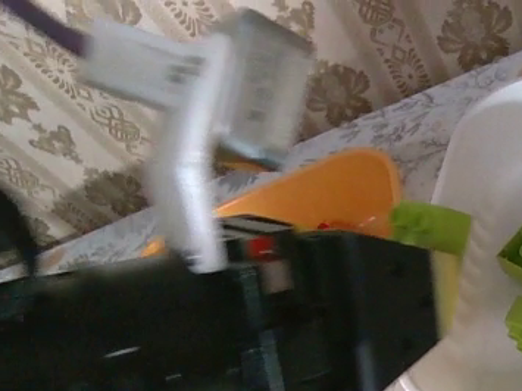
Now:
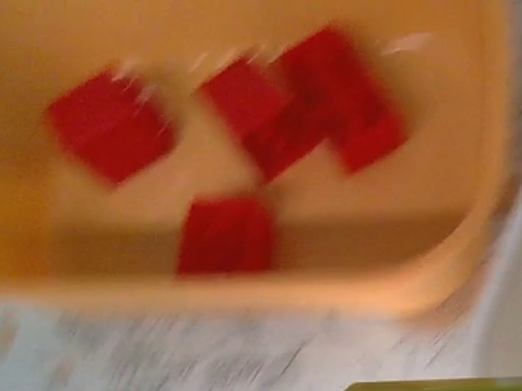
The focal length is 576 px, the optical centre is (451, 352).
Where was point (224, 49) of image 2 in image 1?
hidden
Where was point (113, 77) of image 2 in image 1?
hidden
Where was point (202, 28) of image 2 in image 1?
hidden
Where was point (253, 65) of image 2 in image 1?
hidden
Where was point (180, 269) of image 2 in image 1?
hidden
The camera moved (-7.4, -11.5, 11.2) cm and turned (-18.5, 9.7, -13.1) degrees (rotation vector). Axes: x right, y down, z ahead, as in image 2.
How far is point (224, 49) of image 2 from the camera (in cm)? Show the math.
In image 1: hidden, so can't triangulate
Depth by eye ~ 28.6 cm
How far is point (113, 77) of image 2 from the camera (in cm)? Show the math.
In image 1: hidden, so can't triangulate
Depth by eye ~ 26.2 cm
